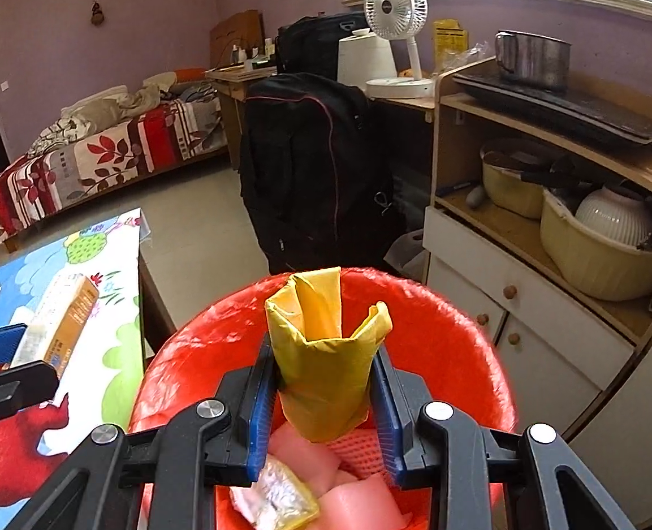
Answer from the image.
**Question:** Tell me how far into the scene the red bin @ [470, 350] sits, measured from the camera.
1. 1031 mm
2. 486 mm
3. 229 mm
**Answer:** 3

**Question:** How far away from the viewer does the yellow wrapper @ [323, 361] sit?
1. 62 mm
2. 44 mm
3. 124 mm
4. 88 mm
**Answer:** 4

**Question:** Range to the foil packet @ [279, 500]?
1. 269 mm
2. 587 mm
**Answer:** 1

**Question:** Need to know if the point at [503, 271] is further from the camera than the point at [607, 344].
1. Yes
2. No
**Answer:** 1

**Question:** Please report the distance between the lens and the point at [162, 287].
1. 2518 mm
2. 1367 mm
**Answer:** 2

